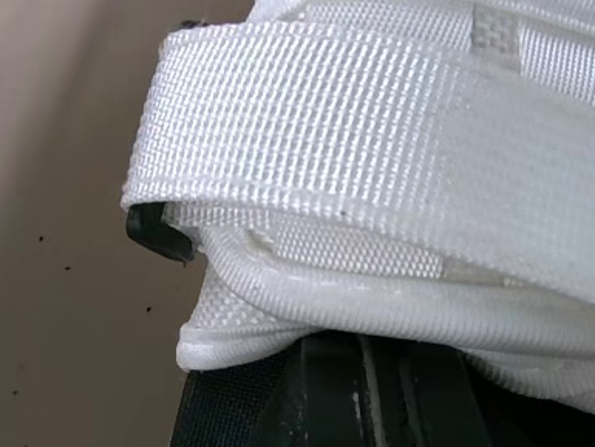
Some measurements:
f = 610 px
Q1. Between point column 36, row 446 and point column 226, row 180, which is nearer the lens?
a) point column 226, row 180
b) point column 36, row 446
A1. a

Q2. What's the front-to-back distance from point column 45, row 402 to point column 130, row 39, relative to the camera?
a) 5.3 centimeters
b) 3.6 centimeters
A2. a

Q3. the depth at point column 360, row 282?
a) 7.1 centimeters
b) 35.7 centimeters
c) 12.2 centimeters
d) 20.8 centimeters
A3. a

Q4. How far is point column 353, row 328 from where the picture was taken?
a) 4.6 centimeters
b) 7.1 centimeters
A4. b

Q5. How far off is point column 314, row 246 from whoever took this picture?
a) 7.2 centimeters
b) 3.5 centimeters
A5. a

